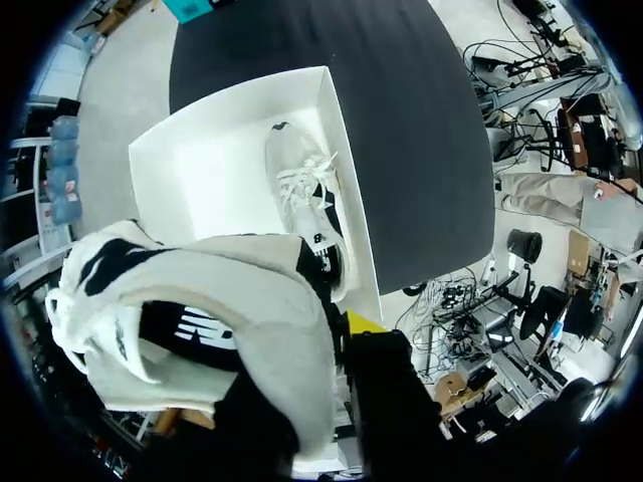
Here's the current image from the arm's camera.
Measured in 3D, the distance from the shoebox at column 201, row 171 to the held shoe at column 232, row 302 is 36 cm.
Relative to the camera, the held shoe at column 232, row 302 sits at a depth of 8 cm.
In this image, the depth of the shoebox at column 201, row 171 is roughly 34 cm.
Measured from the camera, the closer of point column 308, row 184 and point column 429, row 383 is point column 308, row 184.
The distance between the lens and point column 478, row 326 is 118 cm.
Of the two, point column 415, row 267 and point column 406, row 131, the farther is point column 415, row 267.
Between point column 367, row 209 and point column 429, row 383, the distance is 228 cm.
When point column 275, row 305 and point column 367, row 209 are compared by camera distance, the farther is point column 367, row 209.
